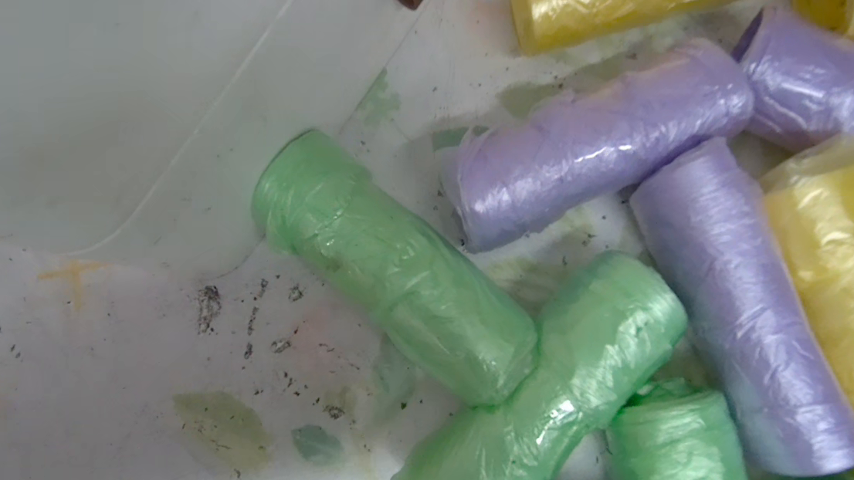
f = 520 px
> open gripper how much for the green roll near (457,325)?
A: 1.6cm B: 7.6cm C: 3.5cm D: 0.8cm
C
